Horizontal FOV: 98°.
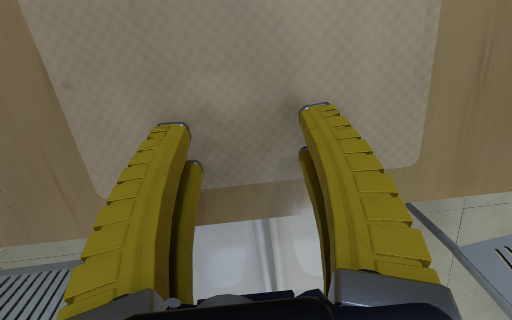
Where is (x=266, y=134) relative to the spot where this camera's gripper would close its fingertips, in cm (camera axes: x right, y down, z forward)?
(1.4, -1.2, 3.8)

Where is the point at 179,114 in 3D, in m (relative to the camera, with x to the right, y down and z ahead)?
(-0.061, -0.036, 0.179)

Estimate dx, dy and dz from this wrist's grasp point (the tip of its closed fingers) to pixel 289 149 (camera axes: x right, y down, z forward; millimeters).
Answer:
(34, 0, 43)

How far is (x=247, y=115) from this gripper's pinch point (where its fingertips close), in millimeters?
43

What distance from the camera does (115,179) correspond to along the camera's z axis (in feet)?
0.650

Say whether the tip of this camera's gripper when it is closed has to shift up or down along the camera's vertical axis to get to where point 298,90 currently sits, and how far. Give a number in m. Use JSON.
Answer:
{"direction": "up", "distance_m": 0.045}

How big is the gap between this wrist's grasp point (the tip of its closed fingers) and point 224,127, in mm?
45

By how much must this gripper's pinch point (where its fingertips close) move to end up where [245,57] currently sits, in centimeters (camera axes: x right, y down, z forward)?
(-0.2, -6.7, 1.8)

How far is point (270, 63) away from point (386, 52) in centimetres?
8.5

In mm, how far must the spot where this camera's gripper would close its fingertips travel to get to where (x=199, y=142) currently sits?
58

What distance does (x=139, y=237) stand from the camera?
0.073 meters

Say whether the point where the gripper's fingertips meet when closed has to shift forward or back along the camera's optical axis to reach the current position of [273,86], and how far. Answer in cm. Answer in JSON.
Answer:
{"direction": "forward", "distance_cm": 2.5}

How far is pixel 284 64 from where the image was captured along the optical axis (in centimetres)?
16.7

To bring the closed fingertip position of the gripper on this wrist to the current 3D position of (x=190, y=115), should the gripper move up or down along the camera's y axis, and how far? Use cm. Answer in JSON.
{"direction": "up", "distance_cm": 2.7}

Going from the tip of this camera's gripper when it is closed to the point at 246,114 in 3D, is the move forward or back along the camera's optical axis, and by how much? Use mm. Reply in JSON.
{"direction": "forward", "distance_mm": 33}

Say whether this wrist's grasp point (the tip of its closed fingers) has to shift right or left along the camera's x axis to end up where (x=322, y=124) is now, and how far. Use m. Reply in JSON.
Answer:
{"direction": "right", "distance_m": 0.040}

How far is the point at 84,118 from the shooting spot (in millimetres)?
179

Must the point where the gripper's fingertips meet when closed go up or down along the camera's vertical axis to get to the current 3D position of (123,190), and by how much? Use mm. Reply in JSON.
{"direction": "down", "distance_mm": 21}

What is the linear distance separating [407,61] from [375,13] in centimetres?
4.3

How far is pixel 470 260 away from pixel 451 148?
0.958 ft
